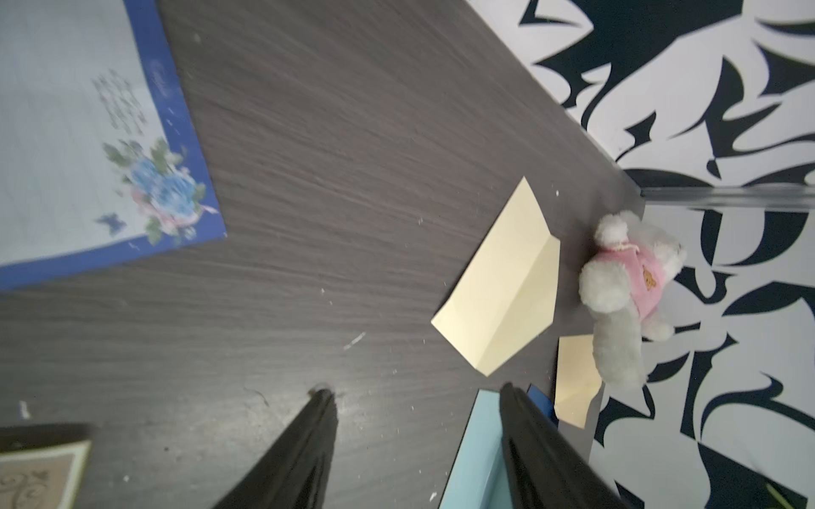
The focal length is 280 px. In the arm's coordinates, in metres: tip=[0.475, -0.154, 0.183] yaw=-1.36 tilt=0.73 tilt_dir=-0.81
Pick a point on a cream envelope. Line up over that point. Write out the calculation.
Cream envelope: at (496, 311)
Going straight down, the gripper lands at: (292, 295)
Error right in the image ≈ 0.251 m
Error up in the image ≈ -0.064 m
Image right, in the arm's axes = (cos(yaw), sin(yaw)) = (cos(-1.36), sin(-1.36)) = (0.209, -0.978)
Image up, in the arm's axes = (-sin(yaw), cos(yaw)) = (0.978, 0.209)
Move = error right · image right + error up · image up = 0.251 · (0.209, -0.978) + (-0.064) · (0.978, 0.209) = (-0.010, -0.259) m
Target = tip + move = (0.475, -0.154) + (-0.010, -0.259) = (0.465, -0.413) m
Length of the move = √((-0.010)² + (-0.259)²) = 0.259 m
Lined up already (within 0.02 m)? 0.259 ≥ 0.02, so no
